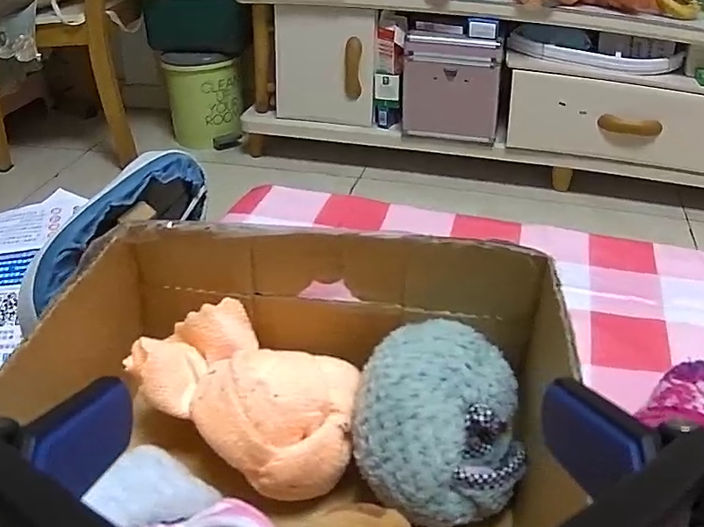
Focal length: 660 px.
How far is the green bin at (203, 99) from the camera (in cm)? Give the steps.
Real size: about 24.3 cm
Edges: (198, 54), (209, 150)
Size in the image = sqrt((209 - 198)^2 + (150 - 54)^2) = 97 px
Distance = focal length * real size / size in the image = 660 * 24.3 / 97 = 165.3 cm
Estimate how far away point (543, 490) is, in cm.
23.2
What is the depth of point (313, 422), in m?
0.27
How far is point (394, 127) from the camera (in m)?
1.44
